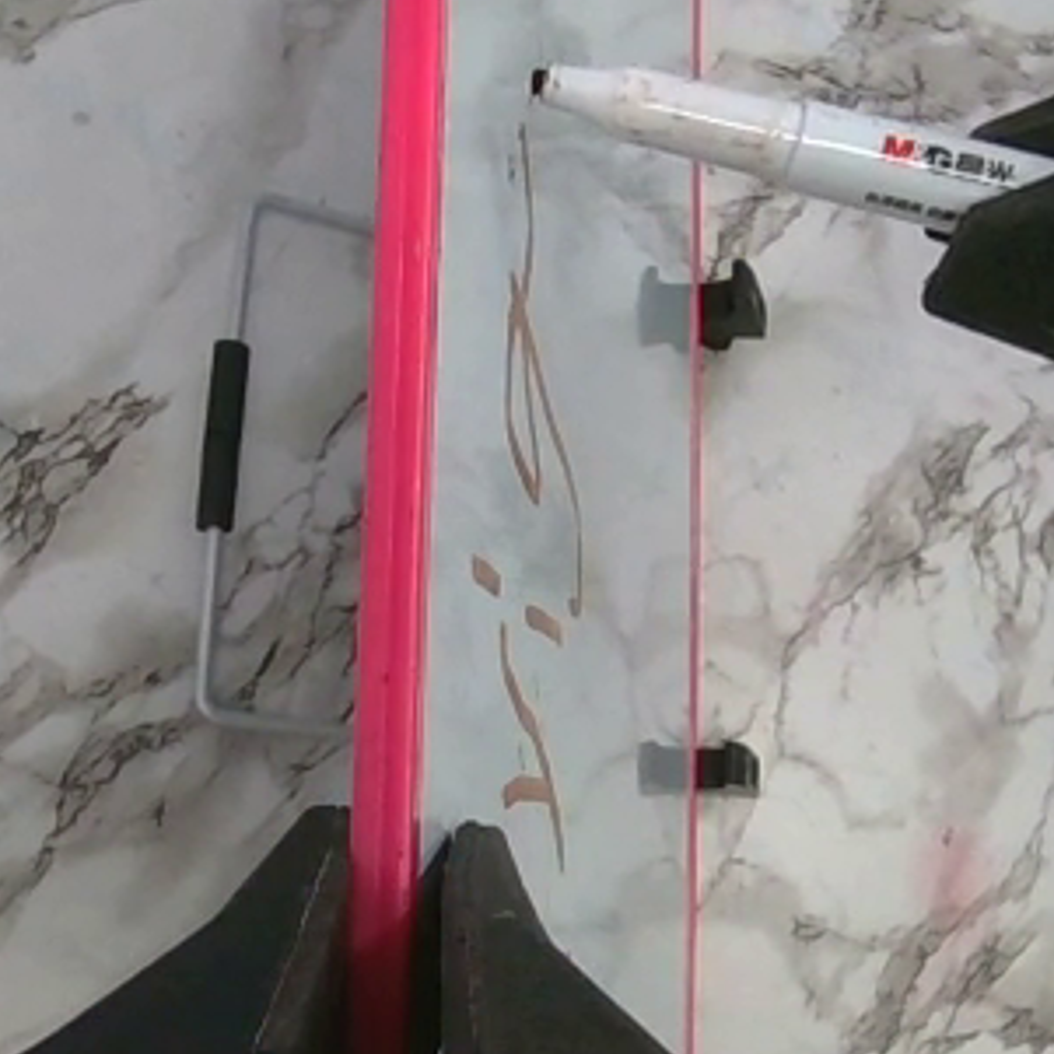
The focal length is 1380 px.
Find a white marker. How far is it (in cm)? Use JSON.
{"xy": [814, 148], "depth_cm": 15.1}
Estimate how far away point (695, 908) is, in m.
0.430
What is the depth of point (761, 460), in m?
0.463
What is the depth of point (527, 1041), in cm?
8.8
